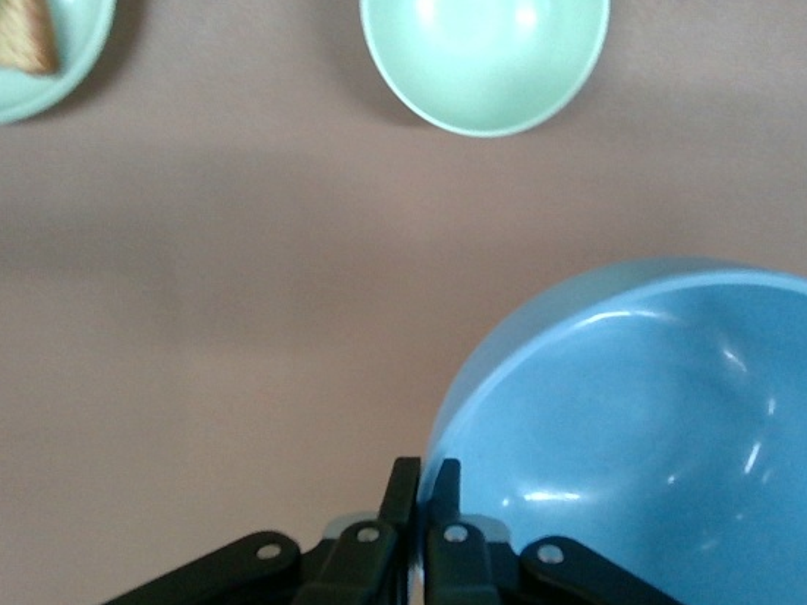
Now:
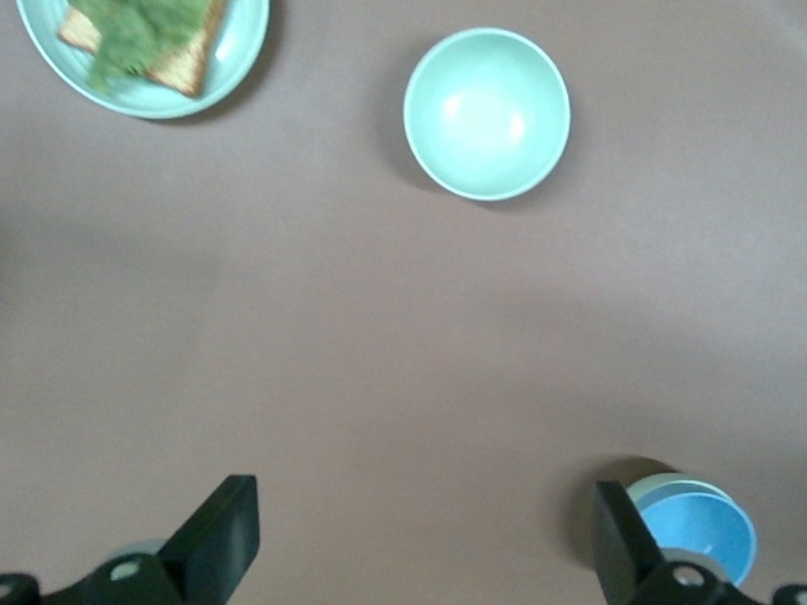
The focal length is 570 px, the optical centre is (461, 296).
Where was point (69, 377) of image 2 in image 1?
[45, 457]
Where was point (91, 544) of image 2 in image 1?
out of view
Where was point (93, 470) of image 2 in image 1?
[116, 540]
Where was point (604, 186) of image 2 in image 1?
[654, 65]
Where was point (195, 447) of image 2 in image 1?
[222, 491]
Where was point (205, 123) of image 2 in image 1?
[83, 108]
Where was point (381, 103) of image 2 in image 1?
[323, 16]
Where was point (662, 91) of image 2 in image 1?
out of view
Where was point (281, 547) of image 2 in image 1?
hidden
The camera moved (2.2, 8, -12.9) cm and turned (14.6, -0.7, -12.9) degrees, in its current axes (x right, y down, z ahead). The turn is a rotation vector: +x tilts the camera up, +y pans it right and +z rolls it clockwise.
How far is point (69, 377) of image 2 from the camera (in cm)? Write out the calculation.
Same point in image 1: (45, 457)
Lens distortion: small
Without the rotation = (45, 457) rotated by (-14.6, 0.7, 12.9) degrees = (-25, 516)
Shift in y = 516 - 377 = 139 px
Pixels from centre = 516 - 296 = 220 px
Depth = (focal length * move down - pixels from centre * move ahead) / shift = (570 * 8 - 220 * (-12.9)) / 139 = (4560 - (-2838)) / 139 = 7398 / 139 = 53.2 cm
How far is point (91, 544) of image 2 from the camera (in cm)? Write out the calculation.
Same point in image 1: out of view, so can't triangulate
Estimated depth ~ 56.6 cm
